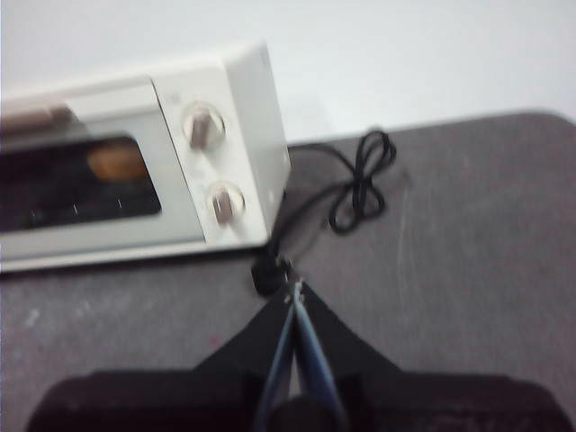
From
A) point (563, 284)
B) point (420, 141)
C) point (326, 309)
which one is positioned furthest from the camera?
point (420, 141)

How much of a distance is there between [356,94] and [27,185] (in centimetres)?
51.8

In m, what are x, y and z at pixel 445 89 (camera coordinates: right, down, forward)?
(0.257, -0.214, 0.696)

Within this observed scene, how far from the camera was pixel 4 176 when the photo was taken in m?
0.39

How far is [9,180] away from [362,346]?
0.42m

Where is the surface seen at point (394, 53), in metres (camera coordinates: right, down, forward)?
(0.164, -0.267, 0.673)

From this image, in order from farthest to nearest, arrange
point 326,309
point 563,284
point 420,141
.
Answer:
point 420,141, point 563,284, point 326,309

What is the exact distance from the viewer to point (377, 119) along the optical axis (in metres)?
0.73

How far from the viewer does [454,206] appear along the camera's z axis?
44.8 cm

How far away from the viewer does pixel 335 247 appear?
419 mm

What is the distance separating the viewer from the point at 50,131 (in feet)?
1.18

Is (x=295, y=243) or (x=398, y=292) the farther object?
(x=295, y=243)

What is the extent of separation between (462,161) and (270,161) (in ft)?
0.90

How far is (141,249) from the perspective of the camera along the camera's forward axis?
41.4 cm

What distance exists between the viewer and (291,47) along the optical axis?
678 mm

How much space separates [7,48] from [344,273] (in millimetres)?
726

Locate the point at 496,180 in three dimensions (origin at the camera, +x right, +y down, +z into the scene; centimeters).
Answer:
(23.9, -4.1, 48.5)

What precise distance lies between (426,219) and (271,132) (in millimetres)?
197

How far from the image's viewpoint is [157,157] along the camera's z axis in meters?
0.36

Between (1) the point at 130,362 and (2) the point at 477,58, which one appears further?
(2) the point at 477,58

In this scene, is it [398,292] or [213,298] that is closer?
[398,292]

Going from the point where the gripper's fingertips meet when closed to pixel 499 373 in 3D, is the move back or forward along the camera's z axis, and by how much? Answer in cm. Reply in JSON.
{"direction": "forward", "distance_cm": 12.2}

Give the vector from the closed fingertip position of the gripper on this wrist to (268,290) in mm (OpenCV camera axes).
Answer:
(-23, 40, 221)

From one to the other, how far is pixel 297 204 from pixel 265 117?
4.96 inches

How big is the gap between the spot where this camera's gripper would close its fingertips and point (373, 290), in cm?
22.7

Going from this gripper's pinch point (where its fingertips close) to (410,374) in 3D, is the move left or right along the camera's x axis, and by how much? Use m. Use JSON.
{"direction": "right", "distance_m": 0.017}

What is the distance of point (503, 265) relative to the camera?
0.35m
